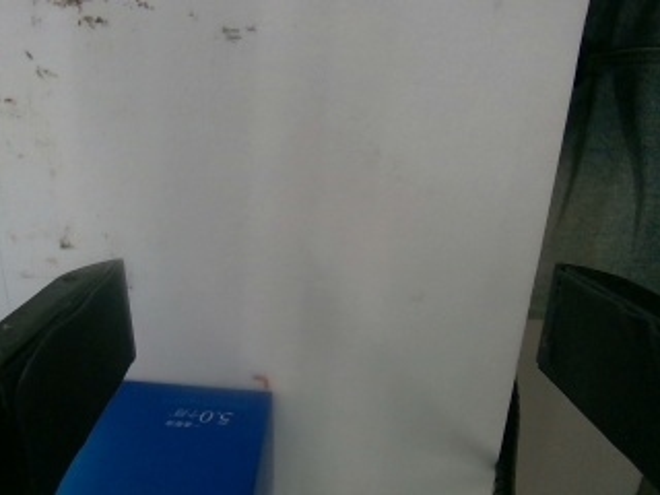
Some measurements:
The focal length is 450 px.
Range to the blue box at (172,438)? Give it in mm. About 220 mm.
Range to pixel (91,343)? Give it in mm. About 75 mm.
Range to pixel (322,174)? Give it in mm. About 230 mm.
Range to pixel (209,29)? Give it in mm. About 209 mm.
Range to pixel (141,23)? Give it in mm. About 208 mm.
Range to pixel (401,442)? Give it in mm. About 277 mm.
